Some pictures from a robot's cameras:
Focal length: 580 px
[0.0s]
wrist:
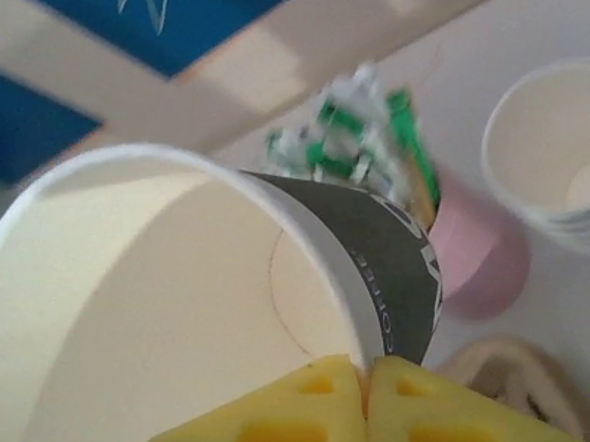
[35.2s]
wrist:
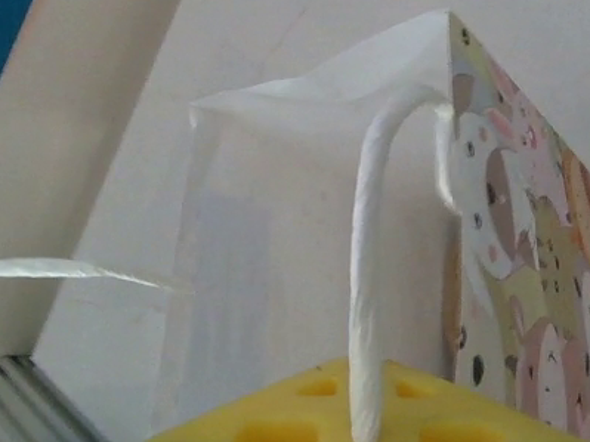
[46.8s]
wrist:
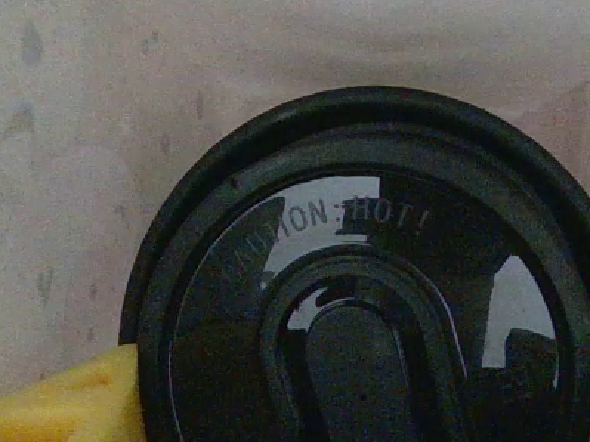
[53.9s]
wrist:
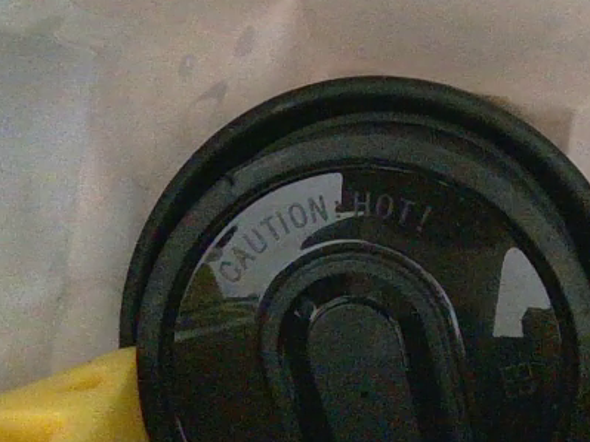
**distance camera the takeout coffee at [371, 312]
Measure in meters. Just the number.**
0.083

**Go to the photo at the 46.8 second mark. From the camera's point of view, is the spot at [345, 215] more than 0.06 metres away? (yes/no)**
Yes.

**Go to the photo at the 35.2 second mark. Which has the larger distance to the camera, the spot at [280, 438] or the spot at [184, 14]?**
spot at [184, 14]

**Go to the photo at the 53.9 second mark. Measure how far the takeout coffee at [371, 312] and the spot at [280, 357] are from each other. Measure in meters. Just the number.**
0.015

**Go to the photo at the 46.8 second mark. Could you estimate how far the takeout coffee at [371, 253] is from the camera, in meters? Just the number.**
0.085

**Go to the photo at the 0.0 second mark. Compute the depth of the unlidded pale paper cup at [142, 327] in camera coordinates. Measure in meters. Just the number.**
0.150

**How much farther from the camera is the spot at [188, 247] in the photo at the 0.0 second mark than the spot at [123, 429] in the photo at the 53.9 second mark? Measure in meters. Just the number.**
0.069

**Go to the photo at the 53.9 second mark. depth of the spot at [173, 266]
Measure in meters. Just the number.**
0.089

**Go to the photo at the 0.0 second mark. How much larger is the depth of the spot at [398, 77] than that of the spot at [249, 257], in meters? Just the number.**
0.474

